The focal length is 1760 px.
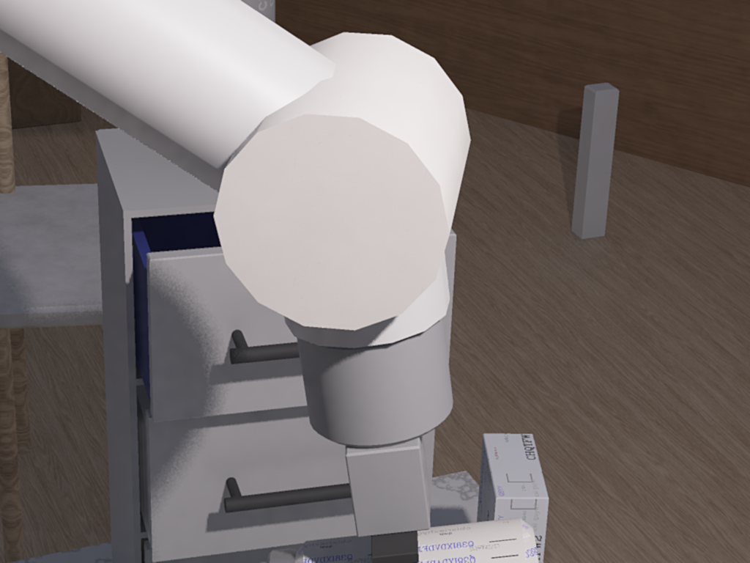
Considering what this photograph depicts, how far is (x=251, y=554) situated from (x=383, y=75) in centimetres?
64.7

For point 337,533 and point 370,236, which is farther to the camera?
point 337,533

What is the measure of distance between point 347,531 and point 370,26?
3.208 m

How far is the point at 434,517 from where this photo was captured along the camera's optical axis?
1.625 meters

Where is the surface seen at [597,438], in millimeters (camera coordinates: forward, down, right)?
(2952, 263, 374)

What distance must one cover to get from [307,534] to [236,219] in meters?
0.595

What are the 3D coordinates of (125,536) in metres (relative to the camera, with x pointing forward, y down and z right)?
(1.402, 0.203, -0.199)

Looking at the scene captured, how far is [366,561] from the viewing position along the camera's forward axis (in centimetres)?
89.5

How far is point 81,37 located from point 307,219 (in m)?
0.126

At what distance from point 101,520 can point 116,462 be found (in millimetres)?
1301

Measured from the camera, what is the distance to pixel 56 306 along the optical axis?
231.6 cm

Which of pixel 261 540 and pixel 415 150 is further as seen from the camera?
pixel 261 540

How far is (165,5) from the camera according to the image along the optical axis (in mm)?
771

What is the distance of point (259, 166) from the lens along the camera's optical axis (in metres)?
0.766

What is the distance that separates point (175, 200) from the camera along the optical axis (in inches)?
48.92

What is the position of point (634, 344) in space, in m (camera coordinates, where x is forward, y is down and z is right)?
(3.255, 0.117, 0.482)

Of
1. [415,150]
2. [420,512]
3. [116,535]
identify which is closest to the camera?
[415,150]

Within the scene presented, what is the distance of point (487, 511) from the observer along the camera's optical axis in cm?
137.2

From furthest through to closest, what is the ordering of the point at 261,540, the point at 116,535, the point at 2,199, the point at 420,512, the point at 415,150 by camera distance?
the point at 2,199
the point at 116,535
the point at 261,540
the point at 420,512
the point at 415,150

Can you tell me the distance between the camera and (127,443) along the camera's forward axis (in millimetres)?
1325

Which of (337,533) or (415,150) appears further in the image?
(337,533)

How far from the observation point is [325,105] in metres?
0.762

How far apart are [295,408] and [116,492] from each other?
0.792 ft
